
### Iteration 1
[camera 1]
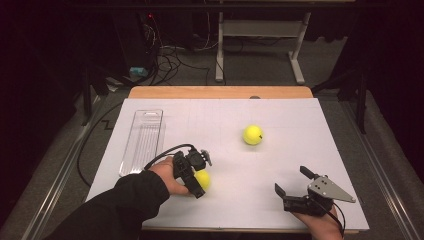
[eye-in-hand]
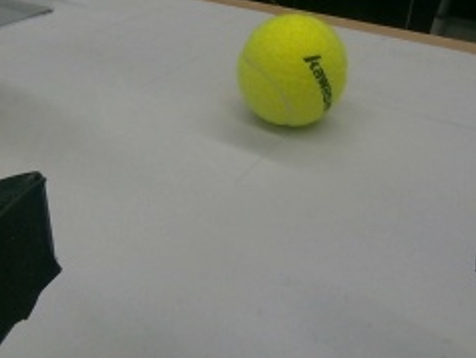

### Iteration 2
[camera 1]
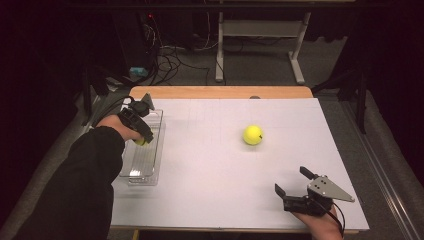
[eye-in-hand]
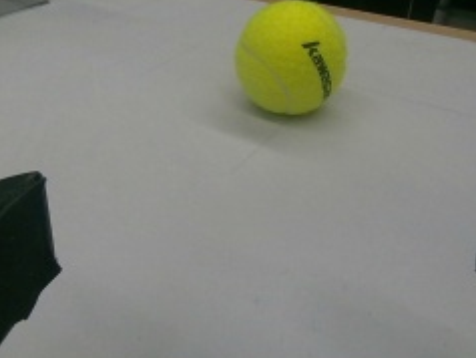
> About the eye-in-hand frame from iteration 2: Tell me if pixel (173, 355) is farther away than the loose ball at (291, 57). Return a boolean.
false
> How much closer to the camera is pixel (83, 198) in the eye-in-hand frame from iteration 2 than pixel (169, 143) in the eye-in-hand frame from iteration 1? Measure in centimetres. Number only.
5.2
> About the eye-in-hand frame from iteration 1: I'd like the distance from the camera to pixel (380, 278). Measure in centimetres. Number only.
18.3
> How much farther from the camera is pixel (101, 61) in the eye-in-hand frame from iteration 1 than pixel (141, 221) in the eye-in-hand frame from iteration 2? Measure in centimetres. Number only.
16.1
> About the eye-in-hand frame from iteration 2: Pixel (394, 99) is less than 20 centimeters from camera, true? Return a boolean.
false
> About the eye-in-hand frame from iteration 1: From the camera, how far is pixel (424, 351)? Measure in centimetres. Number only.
15.7
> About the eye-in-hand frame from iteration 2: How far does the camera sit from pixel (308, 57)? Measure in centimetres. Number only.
23.3
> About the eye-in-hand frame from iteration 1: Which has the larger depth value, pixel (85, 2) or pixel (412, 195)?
pixel (85, 2)
